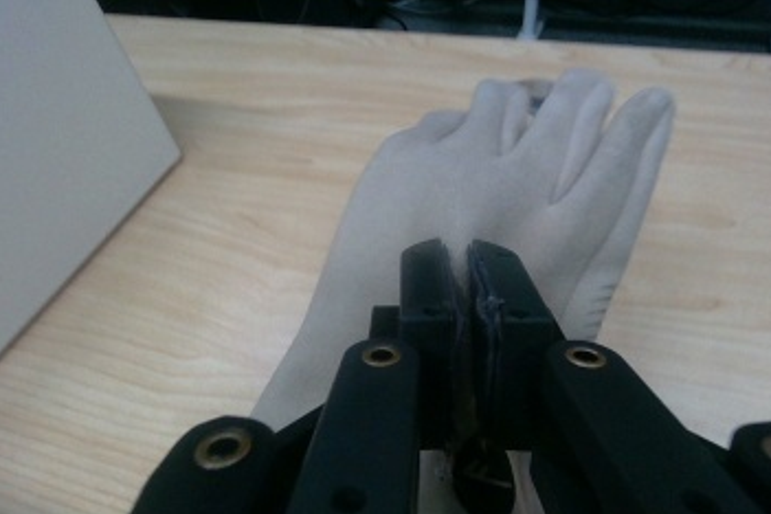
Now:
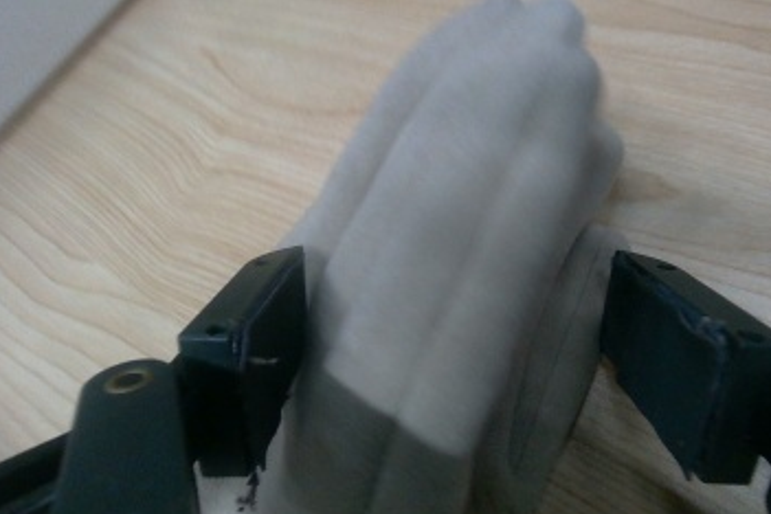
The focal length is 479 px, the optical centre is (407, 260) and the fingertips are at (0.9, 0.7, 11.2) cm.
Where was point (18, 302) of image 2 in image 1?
[141, 395]
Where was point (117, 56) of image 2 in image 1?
[163, 220]
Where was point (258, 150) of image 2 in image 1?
[311, 275]
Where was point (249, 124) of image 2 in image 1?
[298, 259]
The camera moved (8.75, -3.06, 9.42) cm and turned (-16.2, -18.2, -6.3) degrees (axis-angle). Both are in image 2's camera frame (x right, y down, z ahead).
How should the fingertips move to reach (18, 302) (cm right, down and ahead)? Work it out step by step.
In image 1: (141, 395)
Lens distortion: small
With the camera's turn undone = (141, 395) rotated by (16.2, 18.2, 6.3) degrees = (316, 231)
Parallax in x = 316 - 18 = 298 px
Pixels from centre = 316 - 407 = -91 px
Depth = (focal length * move right - pixels from centre * move ahead) / parallax = (479 * 8.75 - (-91) * 9.42) / 298 = (4191.25 - (-857.22)) / 298 = 5048.47 / 298 = 16.9 cm
Right of the camera: about -13.9 cm
Down from the camera: about 1.5 cm
From the fingertips = (right, down, depth) - fingertips = (-13.9, 1.5, 16.9) - (0.9, 0.7, 11.2) = (-14.8, 0.8, 5.7) cm
Would closing now pinch that exact spot? no
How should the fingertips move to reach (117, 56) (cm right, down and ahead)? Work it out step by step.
In image 1: (163, 220)
Lens distortion: small
With the camera's turn undone = (163, 220) rotated by (16.2, 18.2, 6.3) degrees = (336, 69)
Parallax in x = 336 - 117 = 219 px
Pixels from centre = 336 - 407 = -71 px
Depth = (focal length * move right - pixels from centre * move ahead) / parallax = (479 * 8.75 - (-71) * 9.42) / 219 = (4191.25 - (-668.82)) / 219 = 4860.07 / 219 = 22.2 cm
Right of the camera: about -13.6 cm
Down from the camera: about -9.6 cm
From the fingertips = (right, down, depth) - fingertips = (-13.6, -9.6, 22.2) - (0.9, 0.7, 11.2) = (-14.5, -10.3, 11.0) cm
Would closing now pinch that exact spot? no
